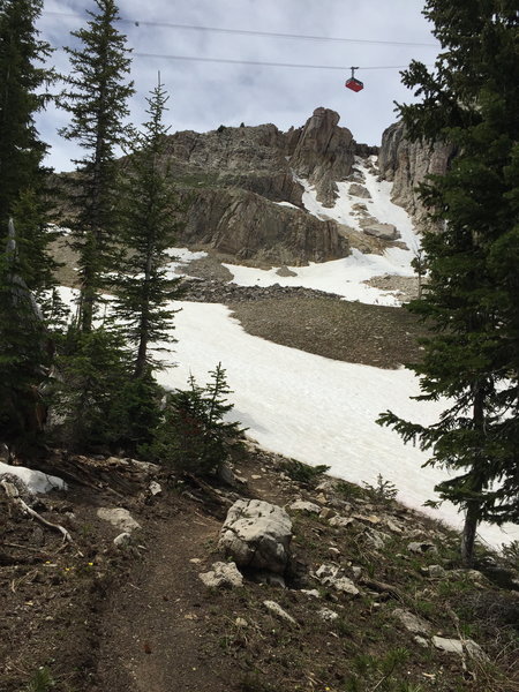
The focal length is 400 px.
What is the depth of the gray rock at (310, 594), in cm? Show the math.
Edges: (300, 591), (320, 594)
Actual span ≈ 28.5 cm
Span in pixels = √((320 - 300)² + (594 - 591)²) = 20 px
Distance = focal length × actual span / span in pixels = 400 × 28.5 / 20 = 570.0 cm
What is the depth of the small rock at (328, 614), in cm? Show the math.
Edges: (318, 611), (337, 619)
Actual span ≈ 26.0 cm
Span in pixels = √((337 - 318)² + (619 - 611)²) = 21 px
Distance = focal length × actual span / span in pixels = 400 × 26.0 / 21 = 495.2 cm
